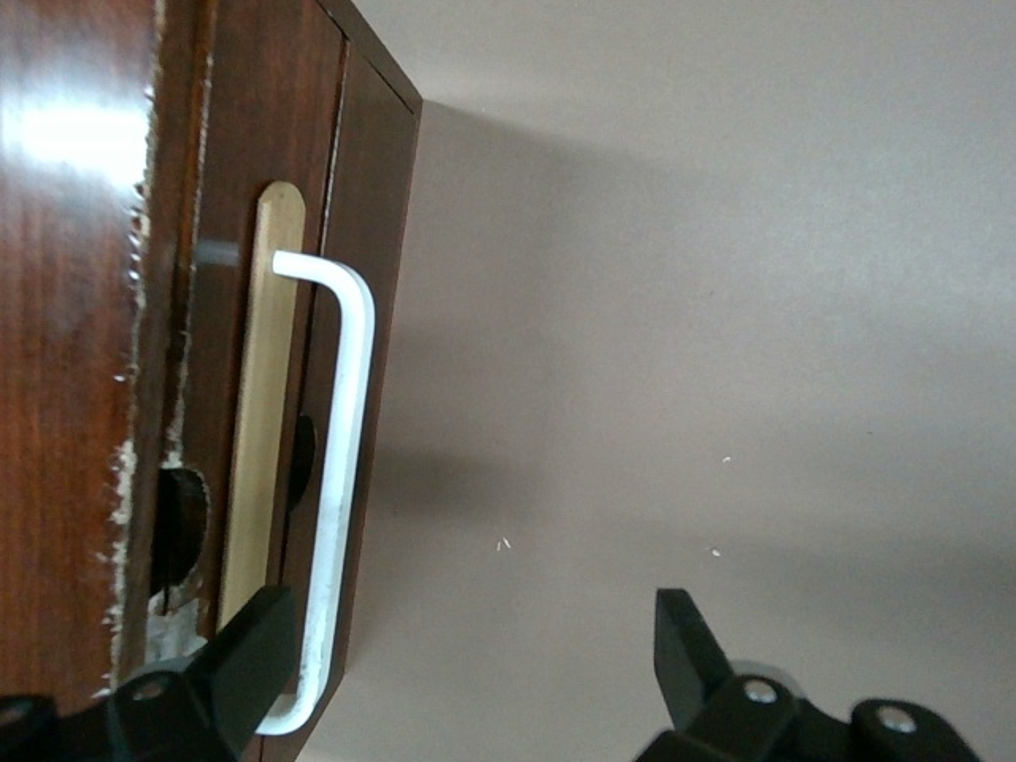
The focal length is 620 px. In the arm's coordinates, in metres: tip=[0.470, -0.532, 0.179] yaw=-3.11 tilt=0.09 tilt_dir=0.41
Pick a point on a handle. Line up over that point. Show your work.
Handle: at (340, 278)
Where the gripper would land: (524, 456)
Error right in the picture ≈ -0.043 m
Error up in the picture ≈ 0.093 m
Picture right, in the arm's axes = (cos(yaw), sin(yaw)) = (cos(-3.11), sin(-3.11)) = (-1.000, -0.032)
Picture up, in the arm's axes = (-sin(yaw), cos(yaw)) = (0.032, -1.000)
Move = error right × picture right + error up × picture up = -0.043 × (-1.000, -0.032) + 0.093 × (0.032, -1.000) = (0.046, -0.092) m
Goal = tip + move = (0.470, -0.532) + (0.046, -0.092) = (0.516, -0.624) m
Distance to move = √(0.046² + (-0.092)²) = 0.103 m
Lined up before moving (within 0.02 m)? 0.103 ≥ 0.02, so no
